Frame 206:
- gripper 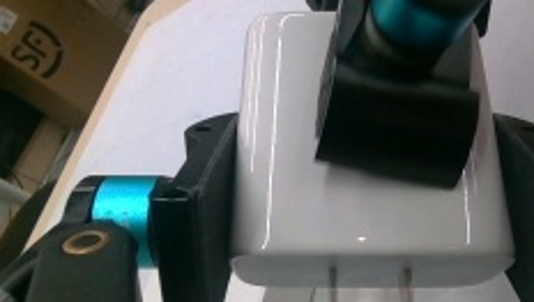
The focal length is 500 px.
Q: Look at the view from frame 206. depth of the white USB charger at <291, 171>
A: 9.0 cm
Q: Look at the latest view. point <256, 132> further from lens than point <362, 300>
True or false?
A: false
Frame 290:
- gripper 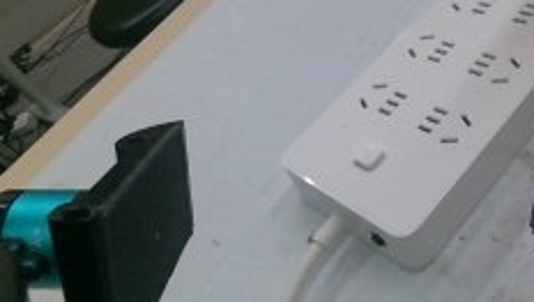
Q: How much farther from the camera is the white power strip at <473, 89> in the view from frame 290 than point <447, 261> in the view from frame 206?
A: 15.2 cm
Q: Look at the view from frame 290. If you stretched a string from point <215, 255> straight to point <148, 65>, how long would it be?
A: 22.8 cm
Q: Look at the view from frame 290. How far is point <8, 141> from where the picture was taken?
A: 182.9 cm
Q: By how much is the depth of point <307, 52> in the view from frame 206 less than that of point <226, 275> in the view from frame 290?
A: 16.1 cm
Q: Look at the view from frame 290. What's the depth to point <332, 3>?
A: 38.9 cm
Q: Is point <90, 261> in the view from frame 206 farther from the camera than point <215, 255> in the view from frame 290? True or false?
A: false
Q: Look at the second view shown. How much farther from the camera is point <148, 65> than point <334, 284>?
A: 21.5 cm
